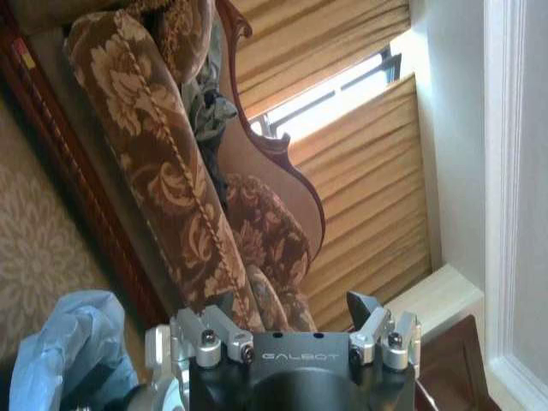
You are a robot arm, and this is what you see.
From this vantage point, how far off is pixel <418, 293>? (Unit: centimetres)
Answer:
283.7
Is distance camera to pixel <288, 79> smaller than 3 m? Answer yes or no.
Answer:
yes
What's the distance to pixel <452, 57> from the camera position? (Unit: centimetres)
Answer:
223.5
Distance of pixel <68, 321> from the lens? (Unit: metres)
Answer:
0.445
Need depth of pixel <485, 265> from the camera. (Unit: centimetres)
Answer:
249.4
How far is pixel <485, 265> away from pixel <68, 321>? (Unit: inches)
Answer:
118.6
